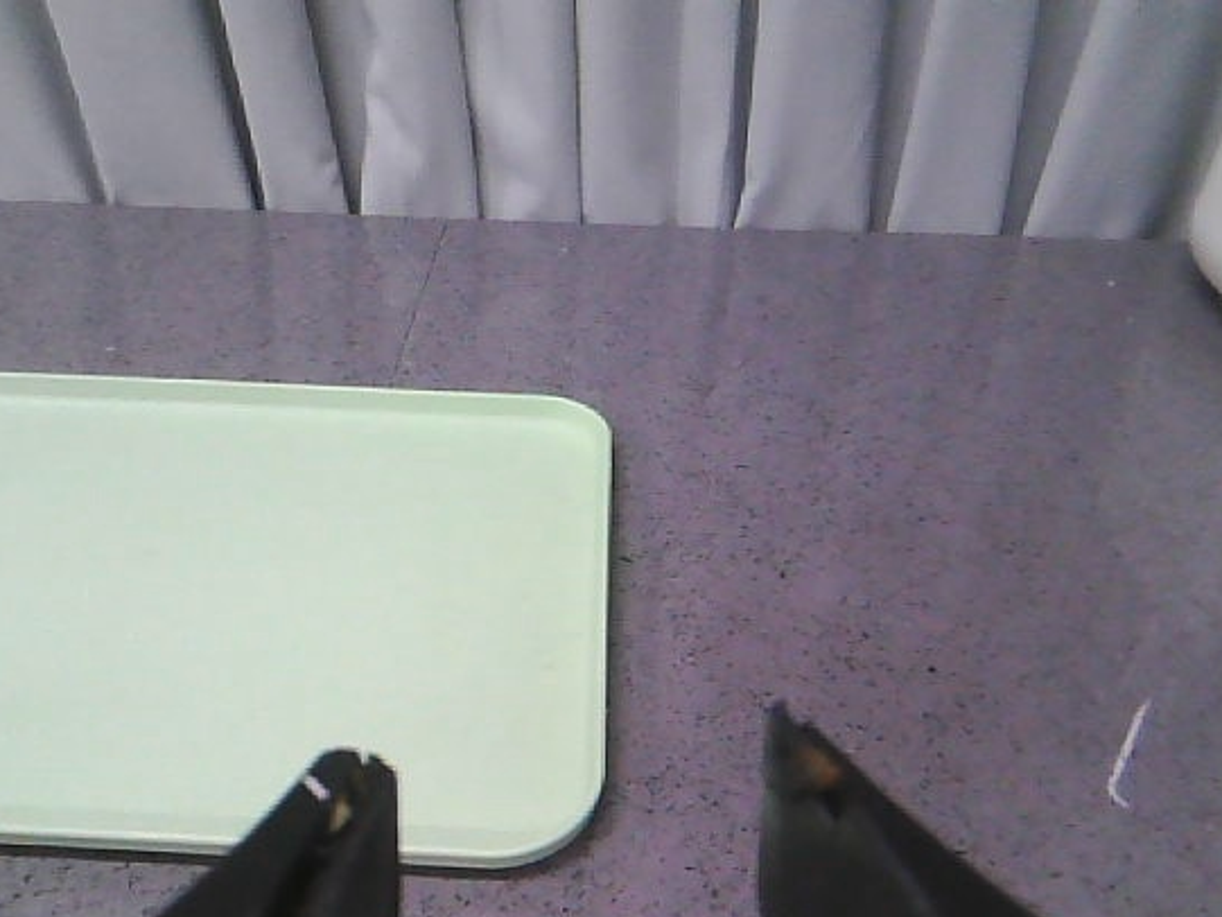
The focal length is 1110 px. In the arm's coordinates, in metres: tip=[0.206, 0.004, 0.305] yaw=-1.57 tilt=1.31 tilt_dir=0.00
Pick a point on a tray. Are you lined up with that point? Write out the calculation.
Tray: pixel (123, 597)
Where the gripper would land if it went straight down: below the picture
Error right in the picture ≈ -0.174 m
Error up in the picture ≈ 0.255 m
Picture right, in the arm's axes = (cos(yaw), sin(yaw)) = (cos(-1.57), sin(-1.57)) = (0.001, -1.000)
Picture up, in the arm's axes = (-sin(yaw), cos(yaw)) = (1.000, 0.001)
Move = error right × picture right + error up × picture up = -0.174 × (0.001, -1.000) + 0.255 × (1.000, 0.001) = (0.255, 0.174) m
Goal = tip + move = (0.206, 0.004) + (0.255, 0.174) = (0.461, 0.178) m
Distance to move = √(0.255² + 0.174²) = 0.309 m
Lined up (within 0.02 m)? 0.309 ≥ 0.02, so no
